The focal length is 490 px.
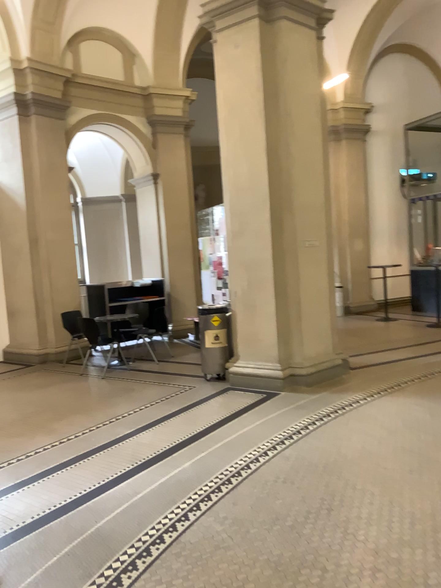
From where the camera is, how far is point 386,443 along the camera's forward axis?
370 cm

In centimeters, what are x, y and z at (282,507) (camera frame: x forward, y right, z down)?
(288, 36, 126)

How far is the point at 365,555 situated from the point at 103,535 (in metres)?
1.39

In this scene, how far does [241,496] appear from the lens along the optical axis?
304cm

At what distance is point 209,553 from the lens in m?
2.48

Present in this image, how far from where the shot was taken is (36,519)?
9.61 ft

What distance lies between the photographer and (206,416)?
4645 millimetres

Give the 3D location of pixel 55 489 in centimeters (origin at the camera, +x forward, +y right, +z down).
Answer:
(331, -112, 132)

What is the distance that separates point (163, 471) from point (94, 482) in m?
0.48

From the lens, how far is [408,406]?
176 inches

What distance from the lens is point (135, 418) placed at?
4.70 m

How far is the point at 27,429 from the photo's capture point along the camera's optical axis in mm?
4570

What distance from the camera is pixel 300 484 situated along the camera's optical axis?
3141 millimetres

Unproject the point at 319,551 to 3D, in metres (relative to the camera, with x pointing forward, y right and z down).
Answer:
(2.44, 0.49, 1.29)
